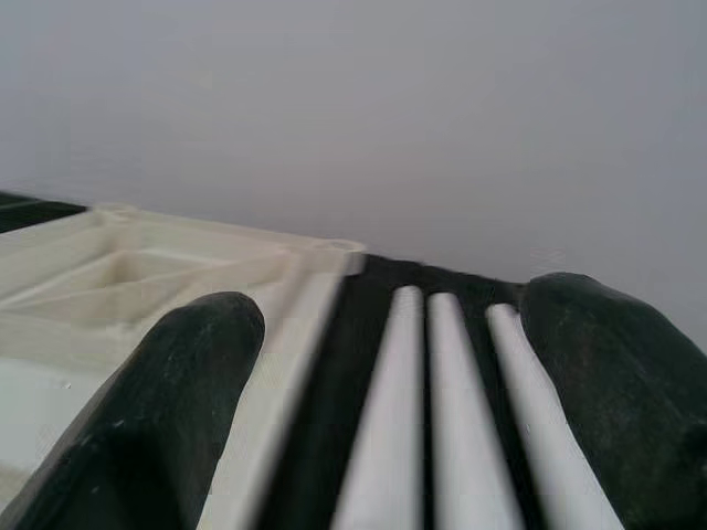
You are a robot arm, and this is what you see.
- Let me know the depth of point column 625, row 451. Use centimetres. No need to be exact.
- 7 centimetres.
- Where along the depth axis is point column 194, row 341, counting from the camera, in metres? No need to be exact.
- 0.07 metres.
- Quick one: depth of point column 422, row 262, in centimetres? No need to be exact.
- 55 centimetres.
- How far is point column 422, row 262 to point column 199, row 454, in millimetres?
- 490 millimetres.
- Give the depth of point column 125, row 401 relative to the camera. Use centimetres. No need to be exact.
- 6 centimetres.
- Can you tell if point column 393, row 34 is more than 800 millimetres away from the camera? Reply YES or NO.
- NO.
